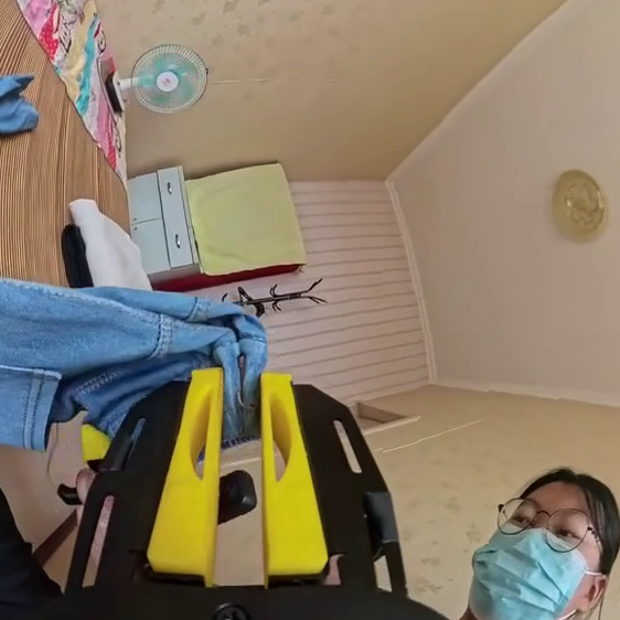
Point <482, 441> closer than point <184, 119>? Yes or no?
Yes
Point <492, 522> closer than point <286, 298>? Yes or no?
Yes
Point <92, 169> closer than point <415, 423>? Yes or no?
Yes
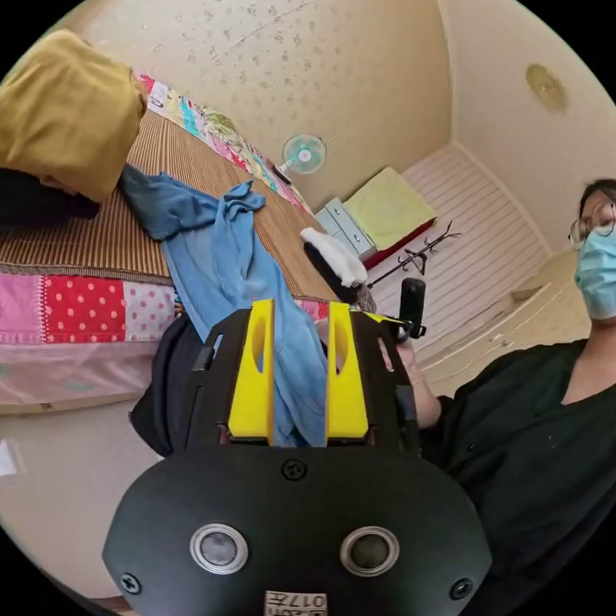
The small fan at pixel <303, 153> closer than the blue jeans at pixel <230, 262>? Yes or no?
No
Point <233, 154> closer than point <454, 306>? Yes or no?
Yes
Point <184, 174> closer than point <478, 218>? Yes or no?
Yes
